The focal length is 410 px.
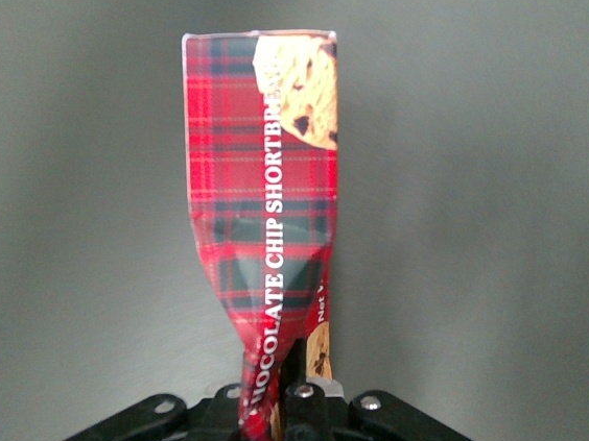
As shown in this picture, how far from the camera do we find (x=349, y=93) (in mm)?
192

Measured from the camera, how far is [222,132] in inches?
3.95

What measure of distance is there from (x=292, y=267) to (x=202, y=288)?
0.104 meters

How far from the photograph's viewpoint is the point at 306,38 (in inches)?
3.86

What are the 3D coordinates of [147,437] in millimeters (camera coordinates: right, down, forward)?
(-36, 54, 100)

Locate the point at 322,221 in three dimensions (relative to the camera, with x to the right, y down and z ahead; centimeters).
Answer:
(0.7, 0.0, 9.9)

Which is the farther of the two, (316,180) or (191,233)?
(191,233)

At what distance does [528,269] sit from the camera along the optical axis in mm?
182

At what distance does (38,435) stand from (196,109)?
188 mm

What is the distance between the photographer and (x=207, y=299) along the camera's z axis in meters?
0.192

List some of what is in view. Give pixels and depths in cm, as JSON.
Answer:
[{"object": "box", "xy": [266, 199], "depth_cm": 10.0}]

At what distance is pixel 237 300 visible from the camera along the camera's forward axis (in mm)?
100

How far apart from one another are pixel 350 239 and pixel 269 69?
0.107 m

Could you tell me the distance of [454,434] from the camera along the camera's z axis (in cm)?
9.4

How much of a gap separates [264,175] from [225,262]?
23 mm

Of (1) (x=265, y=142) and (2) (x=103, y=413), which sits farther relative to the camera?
(2) (x=103, y=413)

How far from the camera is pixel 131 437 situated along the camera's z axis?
9.7cm
